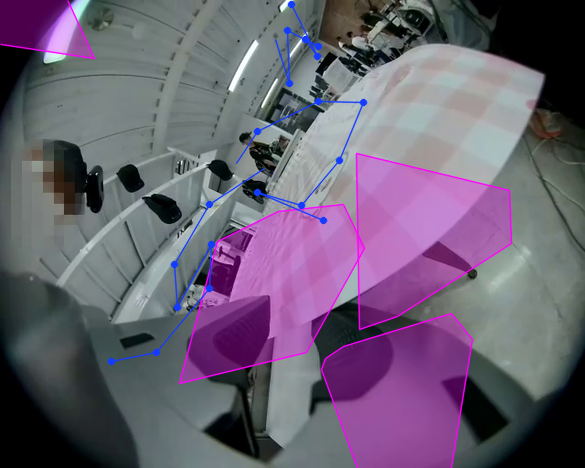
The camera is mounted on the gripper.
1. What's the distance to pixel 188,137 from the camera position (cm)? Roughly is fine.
About 200 cm.
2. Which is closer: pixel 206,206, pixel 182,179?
Pixel 182,179.
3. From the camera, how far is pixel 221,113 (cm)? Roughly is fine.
About 244 cm.
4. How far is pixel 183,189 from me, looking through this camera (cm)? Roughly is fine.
About 96 cm.
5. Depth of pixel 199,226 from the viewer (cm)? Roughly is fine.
About 71 cm.
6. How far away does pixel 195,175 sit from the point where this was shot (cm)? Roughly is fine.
About 104 cm.
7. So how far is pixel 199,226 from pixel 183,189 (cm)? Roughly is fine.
About 56 cm.
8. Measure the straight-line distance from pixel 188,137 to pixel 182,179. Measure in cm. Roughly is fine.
About 220 cm.
